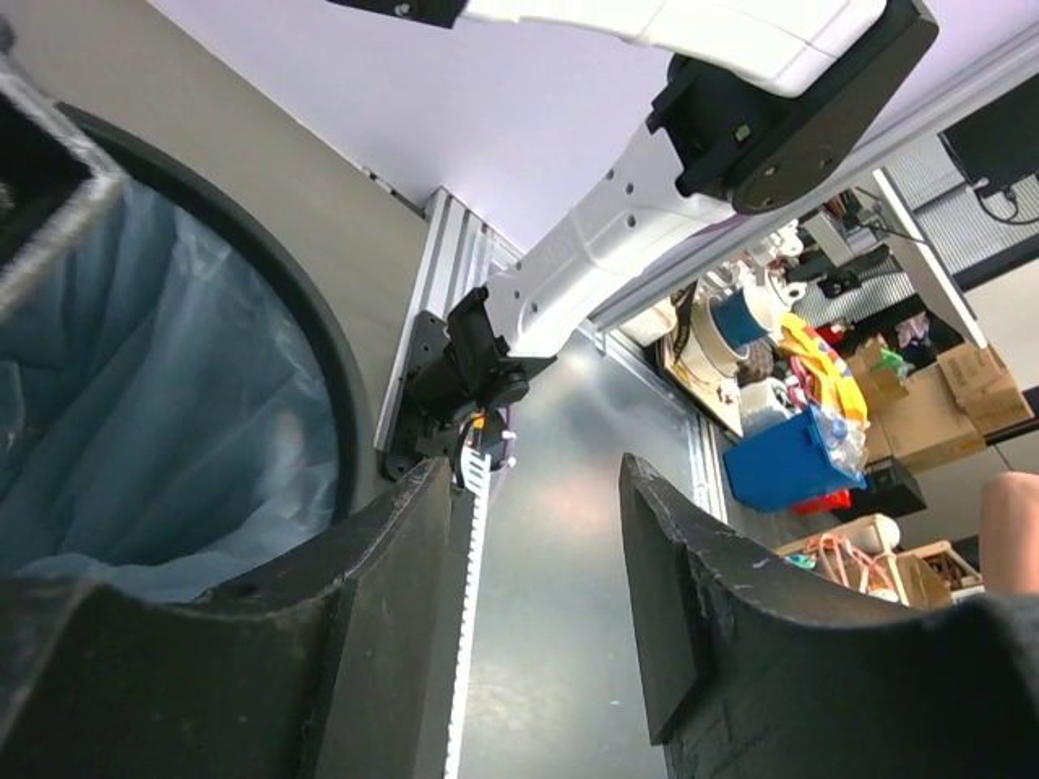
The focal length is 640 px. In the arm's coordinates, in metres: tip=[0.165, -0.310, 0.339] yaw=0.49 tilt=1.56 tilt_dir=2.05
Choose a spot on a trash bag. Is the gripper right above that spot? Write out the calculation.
Trash bag: at (171, 453)
Spot straight below the gripper: (121, 707)
Error right in the picture ≈ -0.052 m, ignoring height (the point only appears right of the landing spot because of the viewpoint)
Error up in the picture ≈ 0.053 m
Picture right, in the arm's axes = (cos(yaw), sin(yaw)) = (cos(0.49), sin(0.49)) = (0.882, 0.471)
Picture up, in the arm's axes = (-sin(yaw), cos(yaw)) = (-0.471, 0.882)
Move = error right · picture right + error up · picture up = -0.052 · (0.882, 0.471) + 0.053 · (-0.471, 0.882) = (-0.071, 0.022) m
New position = tip + move = (0.165, -0.310) + (-0.071, 0.022) = (0.094, -0.288) m
Distance to move = √((-0.071)² + 0.022²) = 0.074 m
Lined up (within 0.02 m)? 0.074 ≥ 0.02, so no
